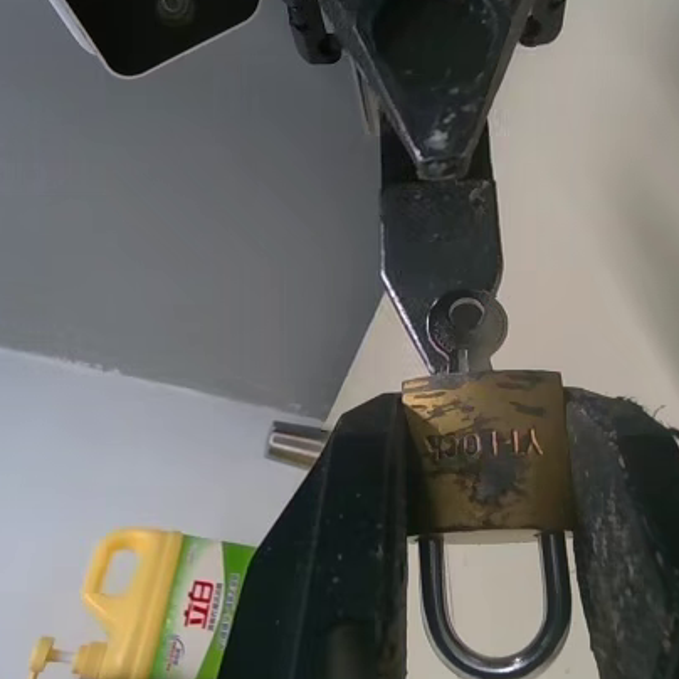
If this photo were flipped upside down, would the thin silver U-shaped shackle located at (x=483, y=669) appear below the small golden-brass rectangular padlock located at (x=486, y=427)? Answer: no
To put the thin silver U-shaped shackle located at (x=483, y=669) dead centre, is aiming the camera a bit more to the left the correct fix? Answer: no
If objects in the photo were listed from top to bottom, which of the thin silver U-shaped shackle located at (x=483, y=669) or the small golden-brass rectangular padlock located at (x=486, y=427) would come earlier? Answer: the small golden-brass rectangular padlock
